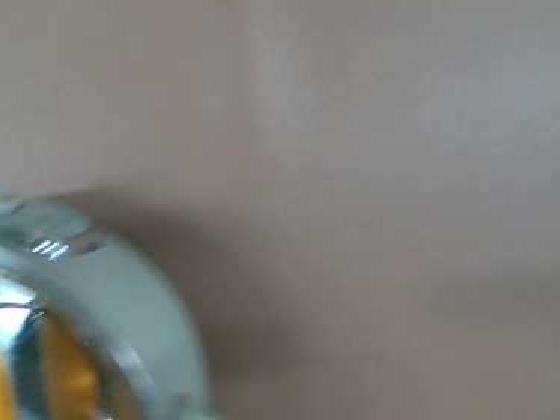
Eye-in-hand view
Estimate the camera's range to the surface at 337,380. Round it. Tell me briefly.
Answer:
It's 40 centimetres away.
For the log: distance between the surface at 290,357 and the surface at 337,380? Round it. Tell me briefly.
Answer:
About 4 centimetres apart.
depth of the surface at 156,116
Round it. Tell me briefly.
Answer:
Approximately 39 centimetres.
Range to the surface at 53,168? Round it. Tell me briefly.
Answer:
Around 39 centimetres.
